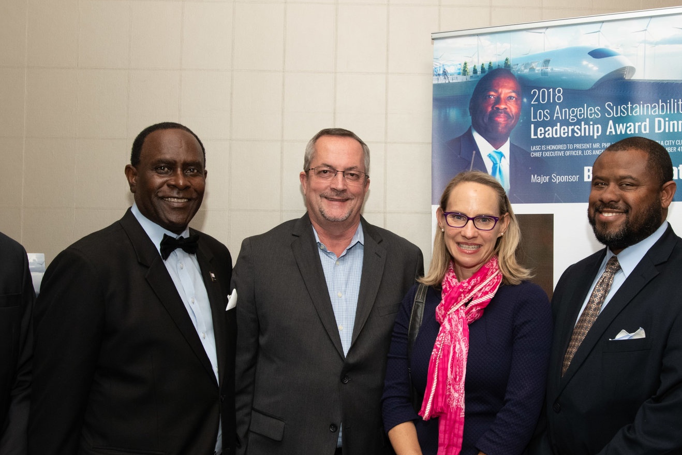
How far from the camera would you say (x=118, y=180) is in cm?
365

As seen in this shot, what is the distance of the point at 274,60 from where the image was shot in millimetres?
3625

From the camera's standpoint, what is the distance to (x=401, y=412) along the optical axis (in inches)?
93.2

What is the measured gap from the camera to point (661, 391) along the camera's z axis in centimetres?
202

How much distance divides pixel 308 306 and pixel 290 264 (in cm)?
18

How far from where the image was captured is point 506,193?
116 inches

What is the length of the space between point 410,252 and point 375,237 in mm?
147

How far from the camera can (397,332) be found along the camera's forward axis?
249cm

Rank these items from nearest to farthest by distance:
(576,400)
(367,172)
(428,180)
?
(576,400), (367,172), (428,180)

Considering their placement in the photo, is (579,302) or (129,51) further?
(129,51)

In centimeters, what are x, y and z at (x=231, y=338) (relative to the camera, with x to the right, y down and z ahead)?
(-41, 42, 268)

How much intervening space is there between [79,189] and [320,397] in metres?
1.86

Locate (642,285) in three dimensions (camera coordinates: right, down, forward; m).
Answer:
(0.94, 0.18, 2.14)

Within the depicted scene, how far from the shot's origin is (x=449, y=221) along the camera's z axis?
2.42 meters

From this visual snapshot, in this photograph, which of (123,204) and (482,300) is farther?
(123,204)

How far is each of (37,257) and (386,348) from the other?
147cm

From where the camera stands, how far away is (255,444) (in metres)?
2.57

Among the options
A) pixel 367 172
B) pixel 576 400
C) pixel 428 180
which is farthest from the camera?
pixel 428 180

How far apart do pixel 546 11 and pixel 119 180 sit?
2.32 meters

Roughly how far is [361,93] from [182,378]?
178 centimetres

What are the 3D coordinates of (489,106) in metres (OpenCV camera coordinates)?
(0.69, -0.56, 3.23)

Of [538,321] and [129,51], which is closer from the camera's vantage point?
[538,321]

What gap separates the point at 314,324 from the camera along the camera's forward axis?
2.56 meters
